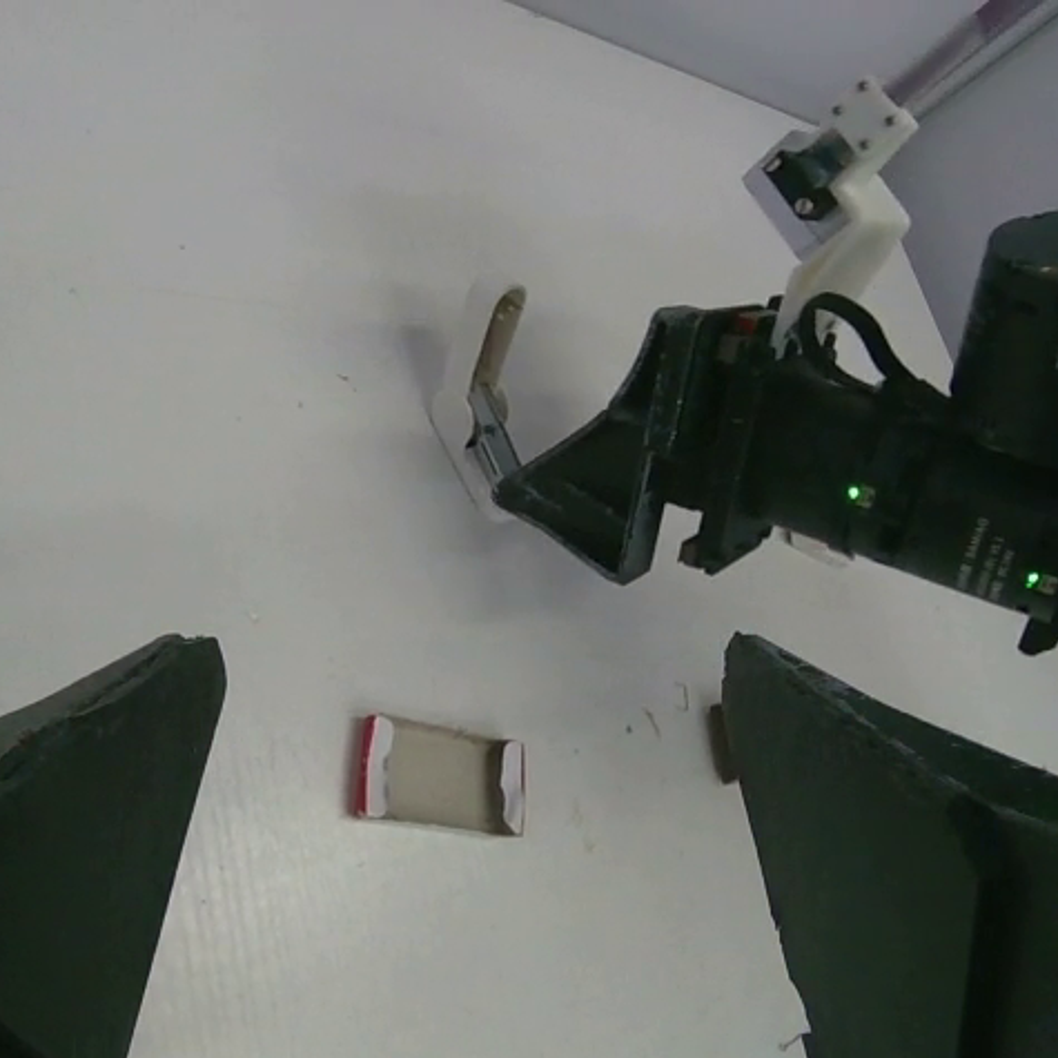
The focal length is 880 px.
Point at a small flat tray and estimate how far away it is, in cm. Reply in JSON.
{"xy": [437, 774], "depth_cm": 34.5}
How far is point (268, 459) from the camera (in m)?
0.354
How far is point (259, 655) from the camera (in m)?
0.324
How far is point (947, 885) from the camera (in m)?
0.078
